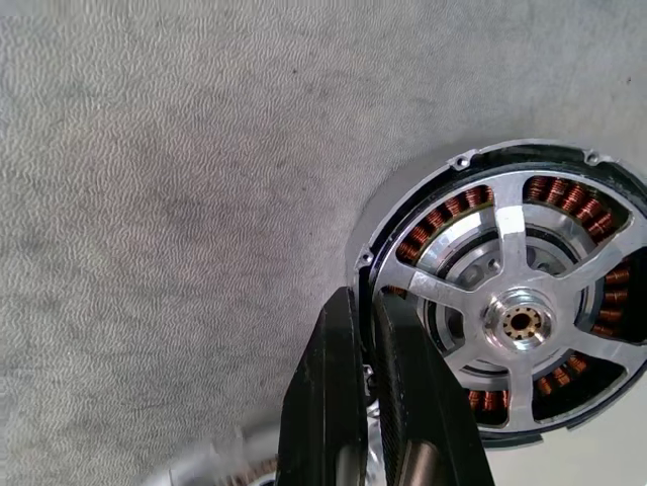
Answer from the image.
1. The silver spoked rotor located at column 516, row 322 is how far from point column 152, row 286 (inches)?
around 3.8 in
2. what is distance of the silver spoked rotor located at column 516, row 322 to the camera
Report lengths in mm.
around 96 mm
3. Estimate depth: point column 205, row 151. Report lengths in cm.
around 10.9 cm
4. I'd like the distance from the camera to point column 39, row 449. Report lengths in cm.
around 11.2 cm
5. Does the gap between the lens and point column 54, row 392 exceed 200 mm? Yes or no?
no
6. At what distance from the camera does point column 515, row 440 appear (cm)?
around 10.6 cm
